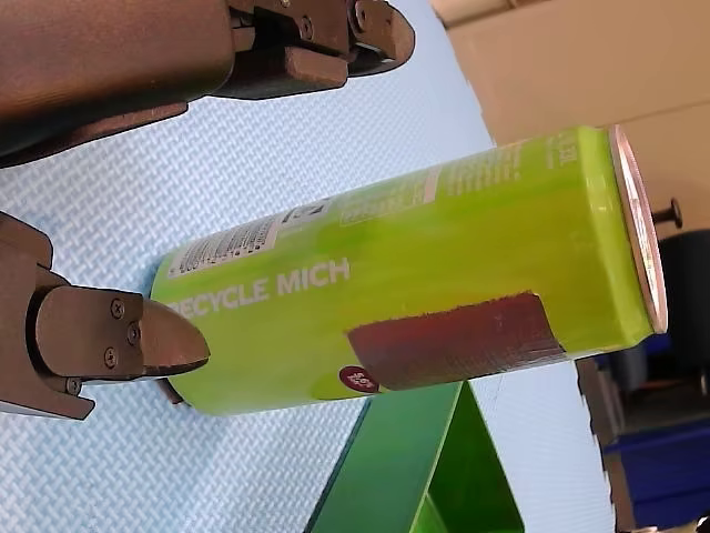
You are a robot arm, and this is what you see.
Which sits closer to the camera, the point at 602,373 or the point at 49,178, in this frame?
the point at 49,178
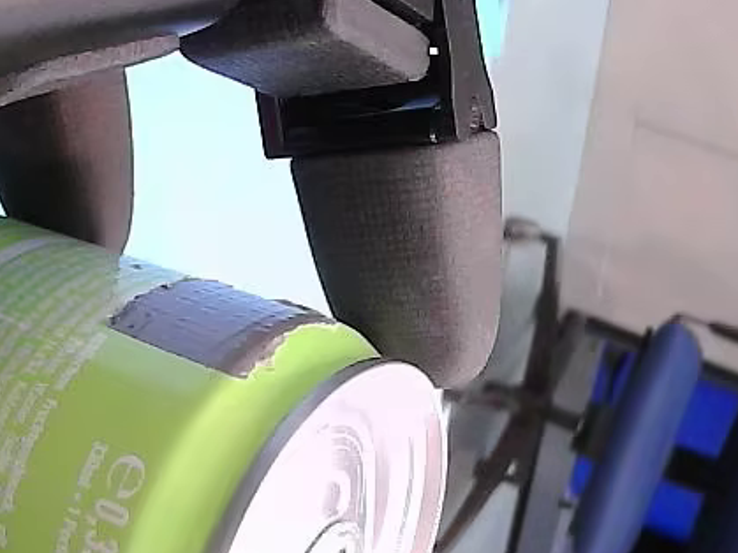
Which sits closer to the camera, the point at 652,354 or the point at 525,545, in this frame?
the point at 652,354
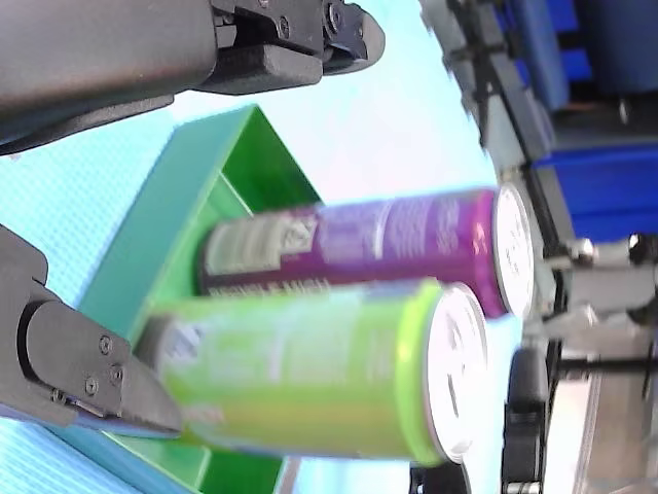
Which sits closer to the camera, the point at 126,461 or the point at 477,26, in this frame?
the point at 126,461
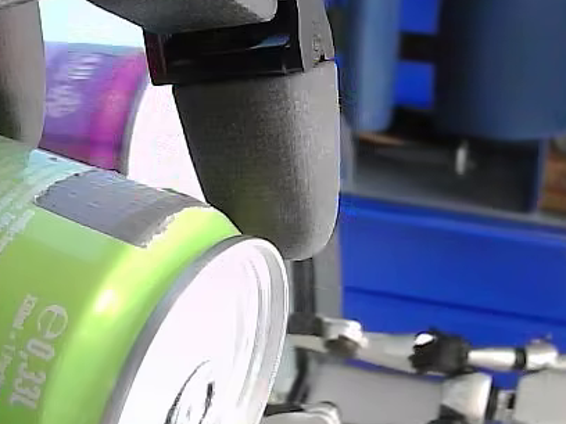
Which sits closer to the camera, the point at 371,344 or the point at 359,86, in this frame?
the point at 359,86
